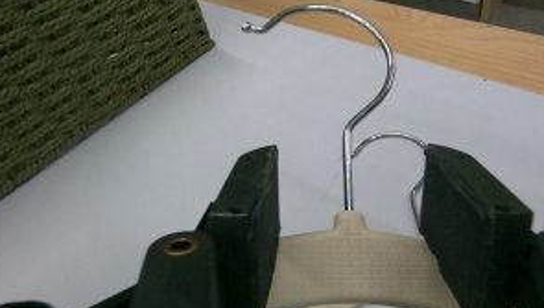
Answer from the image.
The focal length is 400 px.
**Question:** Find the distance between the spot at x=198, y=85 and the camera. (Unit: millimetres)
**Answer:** Approximately 335 millimetres

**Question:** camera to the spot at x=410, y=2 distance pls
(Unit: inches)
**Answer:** Approximately 55 inches

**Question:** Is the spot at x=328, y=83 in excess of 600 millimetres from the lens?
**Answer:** No

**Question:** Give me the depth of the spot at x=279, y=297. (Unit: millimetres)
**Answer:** Approximately 92 millimetres

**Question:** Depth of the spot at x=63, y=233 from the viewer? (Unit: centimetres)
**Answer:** Approximately 26 centimetres

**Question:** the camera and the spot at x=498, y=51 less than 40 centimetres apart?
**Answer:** Yes

